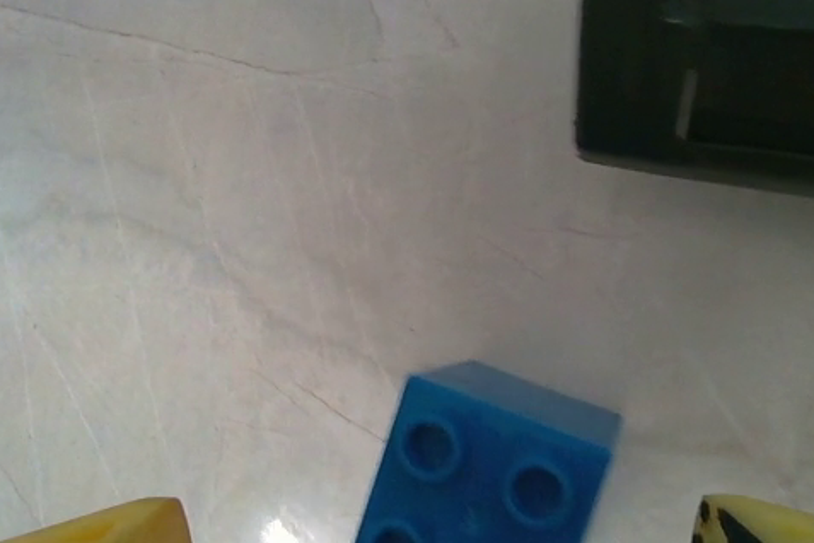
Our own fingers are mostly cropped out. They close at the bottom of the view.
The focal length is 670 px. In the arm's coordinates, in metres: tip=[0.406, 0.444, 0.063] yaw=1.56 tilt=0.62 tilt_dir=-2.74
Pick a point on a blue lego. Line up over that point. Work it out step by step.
Blue lego: at (495, 460)
Where the gripper would land: (442, 529)
Offset right in the picture ≈ 0.008 m
Offset up in the picture ≈ 0.010 m
Picture right, in the arm's axes = (cos(yaw), sin(yaw)) = (cos(1.56), sin(1.56)) = (0.011, 1.000)
Picture up, in the arm's axes = (-sin(yaw), cos(yaw)) = (-1.000, 0.011)
Move = offset right * picture right + offset up * picture up = 0.008 * (0.011, 1.000) + 0.010 * (-1.000, 0.011) = (-0.010, 0.008) m
Goal = tip + move = (0.406, 0.444) + (-0.010, 0.008) = (0.396, 0.452) m
Distance to move = sqrt((-0.010)^2 + 0.008^2) = 0.013 m
Lined up before moving (within 0.02 m)? 0.013 < 0.02, so yes
